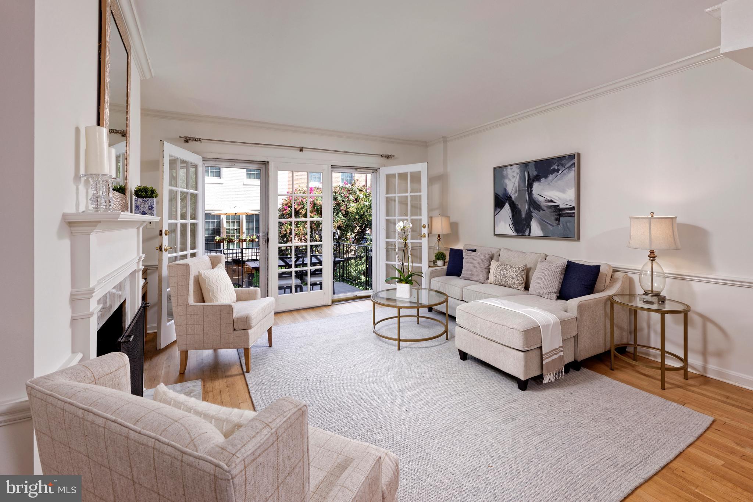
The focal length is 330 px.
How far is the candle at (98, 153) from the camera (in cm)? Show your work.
Edges: (97, 125), (96, 174)
Actual size ≈ 20.3 cm
Size in the image = sqrt((97 - 96)^2 + (174 - 125)^2) = 49 px
Distance from the camera = focal length * actual size / size in the image = 330 * 20.3 / 49 = 136.7 cm
